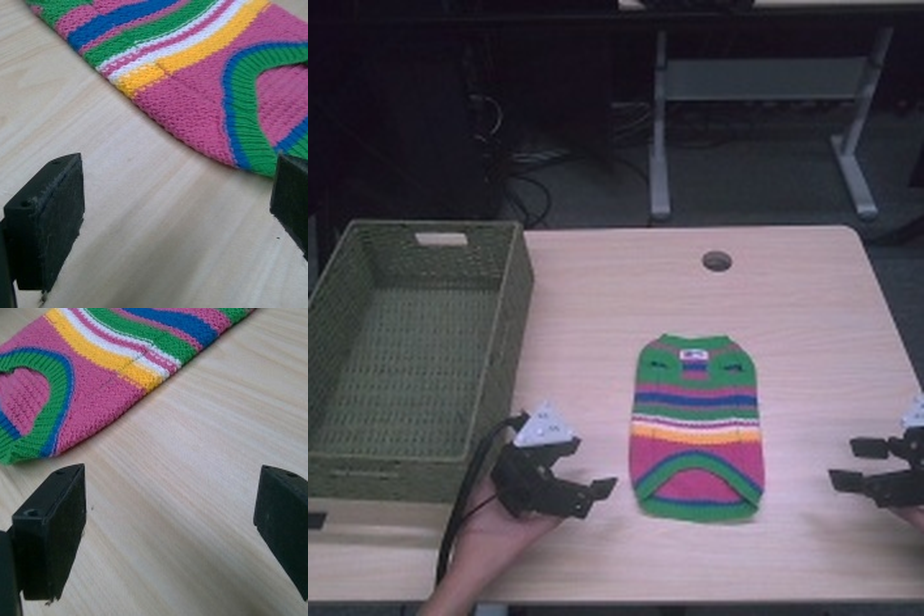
[request] Tell me how far it is between the hem @ x=23, y=404 and point x=142, y=539. (in cm)
[reply] roughly 14.1cm
[request] Need to know if point x=145, y=512 is further from the camera than the hem @ x=23, y=404. Yes or no?
[reply] No
[request] how far away is point x=141, y=411 from the camera in this shot
(in cm)
[reply] Estimated at 18.2cm.
[request] Is point x=174, y=373 nearer than 8cm to the camera or not? Yes or no?
[reply] No
[request] whats closer to the camera point x=142, y=539 or point x=298, y=325
[reply] I'd say point x=142, y=539.
